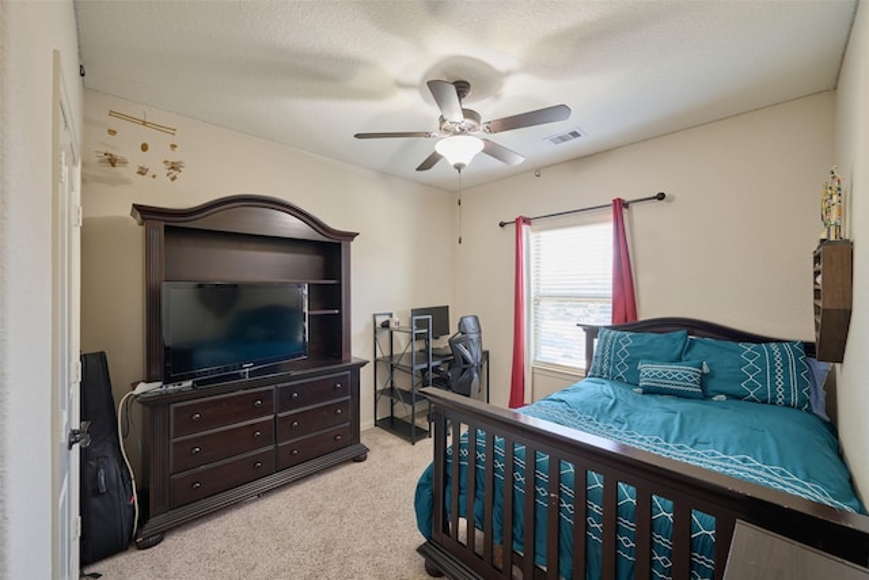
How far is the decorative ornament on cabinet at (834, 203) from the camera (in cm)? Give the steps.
Edge pixels: (832, 168), (832, 240)
Actual size ≈ 32.9 cm
Size in pixels = 240 - 168 = 72 px
Focal length ≈ 360 px
Distance from the camera = focal length · actual size / size in pixels = 360 · 32.9 / 72 = 164.5 cm
